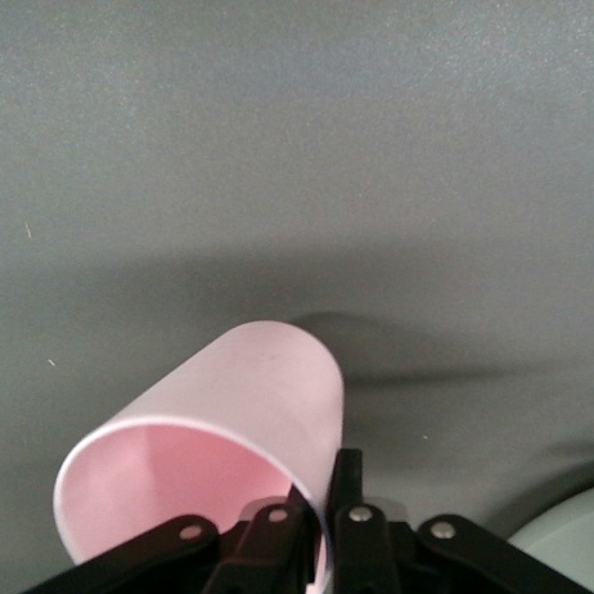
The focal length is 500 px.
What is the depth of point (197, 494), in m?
0.186
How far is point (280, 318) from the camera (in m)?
0.218
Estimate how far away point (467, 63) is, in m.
0.184
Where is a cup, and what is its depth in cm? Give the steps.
Location: (228, 426)
Opposite edges: (99, 427), (331, 470)
Span in the image = sqrt((331 - 99)**2 + (470 - 427)**2) = 236 px
Real span ~ 6.6 cm
Distance from the camera = focal length * real span / span in the image = 500 * 6.6 / 236 = 14.0 cm
